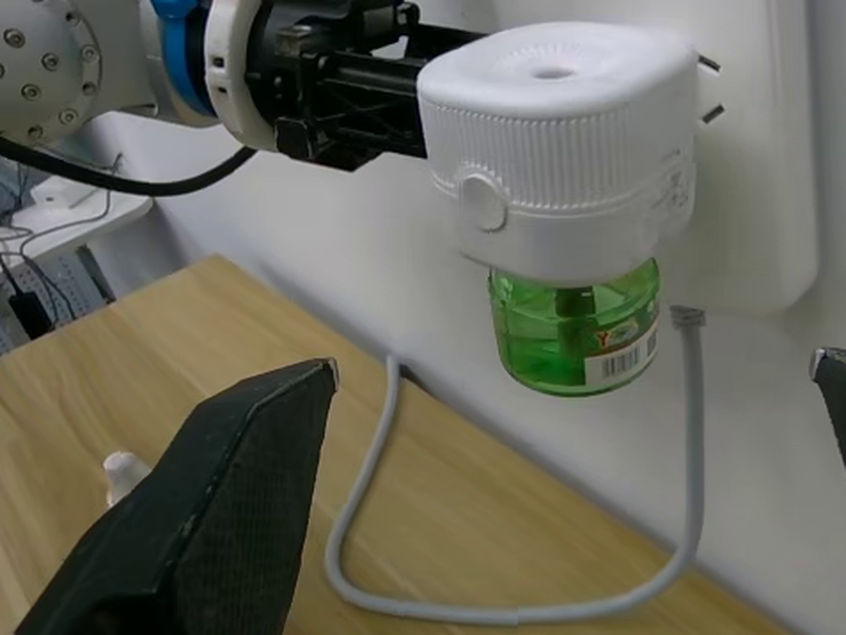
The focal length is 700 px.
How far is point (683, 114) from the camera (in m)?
0.16
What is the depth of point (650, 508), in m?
0.36
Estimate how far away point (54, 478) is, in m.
0.45
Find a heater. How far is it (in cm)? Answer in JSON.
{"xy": [557, 146], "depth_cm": 13.9}
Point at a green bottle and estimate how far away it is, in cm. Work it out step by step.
Position in the image: (575, 323)
Edges: (495, 336), (657, 325)
Size in pixels = √((657 - 495)² + (336 - 325)²) = 162 px
True size ≈ 4.3 cm
Depth = focal length × true size / size in pixels = 700 × 4.3 / 162 = 18.6 cm
